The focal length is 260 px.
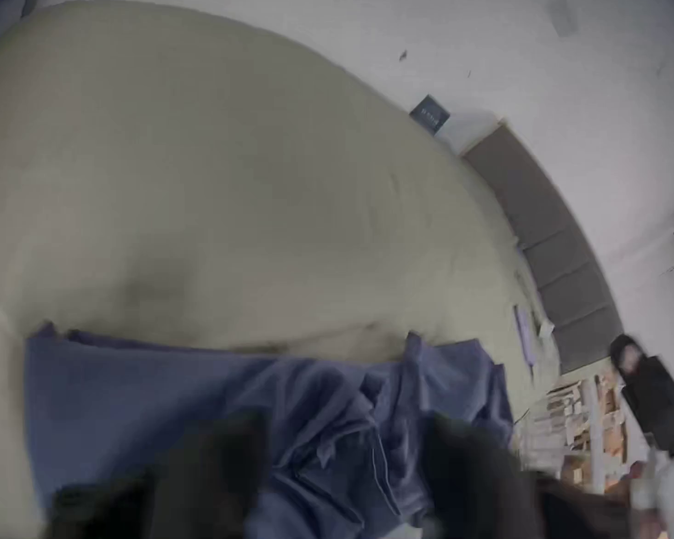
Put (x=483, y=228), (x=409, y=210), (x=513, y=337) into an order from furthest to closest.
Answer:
(x=483, y=228) > (x=513, y=337) > (x=409, y=210)

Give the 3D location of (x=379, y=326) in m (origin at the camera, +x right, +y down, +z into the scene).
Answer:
(0.042, 0.056, 0.253)

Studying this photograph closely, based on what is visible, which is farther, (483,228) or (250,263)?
(483,228)

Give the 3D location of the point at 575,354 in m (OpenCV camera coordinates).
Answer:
(0.839, 0.268, 0.625)

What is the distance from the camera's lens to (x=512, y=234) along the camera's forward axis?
928mm

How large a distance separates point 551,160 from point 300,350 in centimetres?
181.4

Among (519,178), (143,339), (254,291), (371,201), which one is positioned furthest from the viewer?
(519,178)

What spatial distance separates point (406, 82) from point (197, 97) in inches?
40.27

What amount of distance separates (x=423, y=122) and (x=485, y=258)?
2.721 feet

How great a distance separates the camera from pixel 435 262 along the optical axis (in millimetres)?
410

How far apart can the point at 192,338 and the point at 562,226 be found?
1170 millimetres

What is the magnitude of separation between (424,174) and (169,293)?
0.653 metres

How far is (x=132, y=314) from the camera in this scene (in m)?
0.123

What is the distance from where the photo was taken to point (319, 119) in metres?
0.419

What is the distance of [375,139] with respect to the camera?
544 mm

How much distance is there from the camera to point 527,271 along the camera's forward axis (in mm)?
855

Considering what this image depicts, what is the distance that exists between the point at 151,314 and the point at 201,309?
33 mm

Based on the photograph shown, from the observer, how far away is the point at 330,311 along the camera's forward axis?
22.3 cm

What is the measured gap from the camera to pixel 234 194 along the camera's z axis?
0.219 meters

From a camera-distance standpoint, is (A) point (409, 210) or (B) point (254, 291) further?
(A) point (409, 210)

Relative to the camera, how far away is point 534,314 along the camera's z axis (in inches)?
29.74

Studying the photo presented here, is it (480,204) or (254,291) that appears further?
(480,204)

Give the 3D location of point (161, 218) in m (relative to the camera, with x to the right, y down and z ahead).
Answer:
(-0.129, -0.042, 0.164)
